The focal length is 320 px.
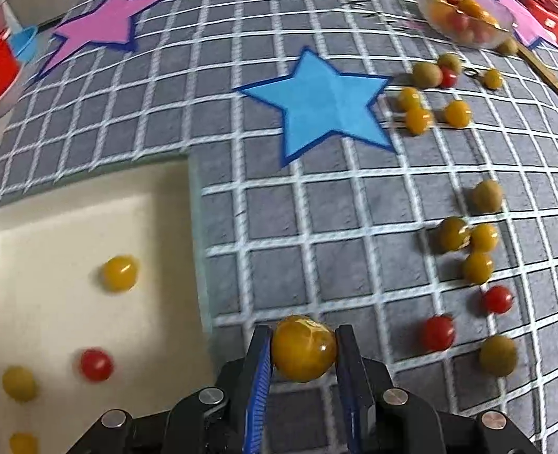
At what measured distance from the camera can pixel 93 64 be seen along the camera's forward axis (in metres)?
0.28

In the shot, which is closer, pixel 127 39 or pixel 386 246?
pixel 386 246

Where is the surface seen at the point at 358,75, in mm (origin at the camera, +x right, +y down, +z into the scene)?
(66, -133, 254)

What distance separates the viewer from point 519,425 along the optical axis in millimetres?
143

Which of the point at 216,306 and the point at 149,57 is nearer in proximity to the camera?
the point at 216,306

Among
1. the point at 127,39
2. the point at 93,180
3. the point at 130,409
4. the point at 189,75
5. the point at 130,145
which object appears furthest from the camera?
the point at 127,39

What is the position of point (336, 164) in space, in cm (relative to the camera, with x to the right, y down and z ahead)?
(4.0, -4.4, 21.8)

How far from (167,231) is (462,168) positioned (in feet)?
0.71

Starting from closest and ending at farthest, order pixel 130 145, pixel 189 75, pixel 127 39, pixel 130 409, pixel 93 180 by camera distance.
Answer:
pixel 130 409
pixel 93 180
pixel 130 145
pixel 189 75
pixel 127 39

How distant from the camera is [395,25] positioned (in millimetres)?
289

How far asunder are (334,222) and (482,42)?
11.00 inches

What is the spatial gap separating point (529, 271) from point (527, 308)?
2.9 centimetres

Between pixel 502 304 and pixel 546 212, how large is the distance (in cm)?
11.1

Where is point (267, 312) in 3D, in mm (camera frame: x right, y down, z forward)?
(-7, 49, 182)

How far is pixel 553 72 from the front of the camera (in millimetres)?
279

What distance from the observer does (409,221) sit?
0.661 feet

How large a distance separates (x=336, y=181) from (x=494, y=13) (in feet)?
1.09

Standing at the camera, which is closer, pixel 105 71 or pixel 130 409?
pixel 130 409

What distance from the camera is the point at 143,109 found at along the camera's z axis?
244 mm

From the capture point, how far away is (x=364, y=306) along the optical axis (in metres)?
0.18

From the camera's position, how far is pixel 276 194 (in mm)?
210

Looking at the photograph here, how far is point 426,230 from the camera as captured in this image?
0.20m

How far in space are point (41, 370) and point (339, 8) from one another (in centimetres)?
43.1
